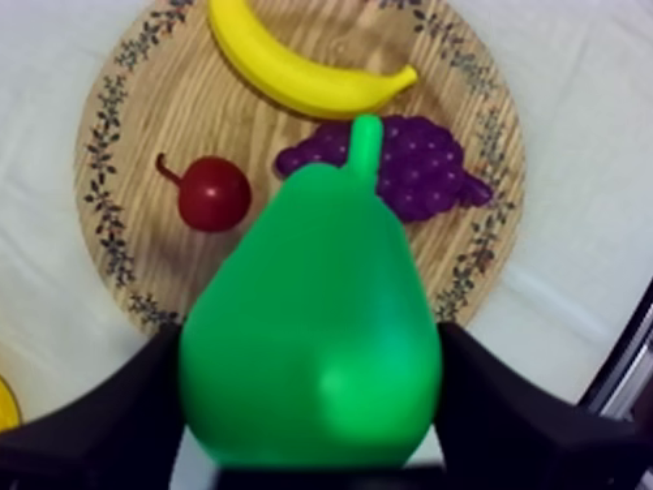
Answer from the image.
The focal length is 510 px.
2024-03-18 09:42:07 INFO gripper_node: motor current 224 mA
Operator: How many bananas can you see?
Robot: There is one banana.
Operator: For this image, determine the depth of the spot at (540,262). A rough figure will do. Reply in plain English.
Robot: Close to 365 mm.
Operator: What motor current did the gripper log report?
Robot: The log reported a motor current of 224 mA.
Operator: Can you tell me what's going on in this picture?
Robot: A gripper holds a green toy pear above a round wooden plate with a leafy border, on which lie a yellow banana, a red cherry-like fruit and a bunch of purple grapes.
